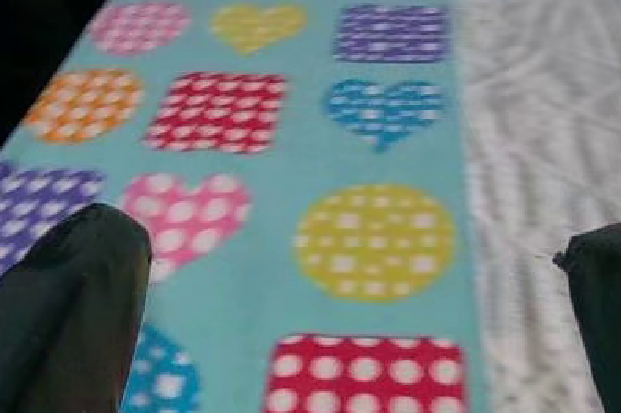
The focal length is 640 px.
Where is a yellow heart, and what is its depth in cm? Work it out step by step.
Pixel: (247, 25)
Endpoints: (211, 29), (299, 29)
Apparent size = 299 - 211 = 88 px
Actual size: about 11.5 cm
Distance = focal length * actual size / apparent size = 640 * 11.5 / 88 = 83.6 cm
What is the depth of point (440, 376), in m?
0.448
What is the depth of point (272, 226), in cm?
56.8
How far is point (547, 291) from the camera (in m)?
0.498
